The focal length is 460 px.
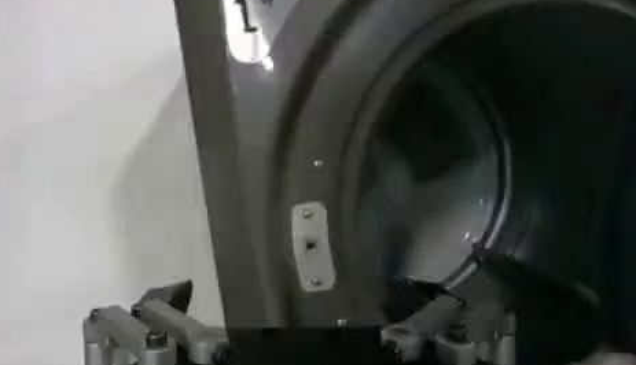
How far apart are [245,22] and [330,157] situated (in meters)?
0.178

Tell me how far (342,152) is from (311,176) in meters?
0.045

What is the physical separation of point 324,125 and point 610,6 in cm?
34.8

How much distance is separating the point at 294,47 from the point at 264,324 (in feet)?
1.065

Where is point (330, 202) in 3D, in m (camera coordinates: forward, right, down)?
(0.533, 0.013, 0.023)

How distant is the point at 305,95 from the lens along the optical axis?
507mm

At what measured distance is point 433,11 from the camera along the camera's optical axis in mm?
520

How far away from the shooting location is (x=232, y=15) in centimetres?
49.6

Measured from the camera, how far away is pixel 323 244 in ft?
1.762

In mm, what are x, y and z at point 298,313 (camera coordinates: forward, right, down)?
(539, -24, 156)

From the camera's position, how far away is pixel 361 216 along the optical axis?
56.2 cm

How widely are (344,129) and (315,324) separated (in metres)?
0.232

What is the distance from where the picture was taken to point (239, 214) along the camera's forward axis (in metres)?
0.534

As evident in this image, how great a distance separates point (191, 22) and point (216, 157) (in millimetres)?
161

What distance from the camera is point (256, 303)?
543 mm

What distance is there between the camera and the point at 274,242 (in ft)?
1.739

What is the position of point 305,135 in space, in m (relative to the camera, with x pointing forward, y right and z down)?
(0.516, -0.015, -0.054)

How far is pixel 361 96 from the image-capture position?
520mm
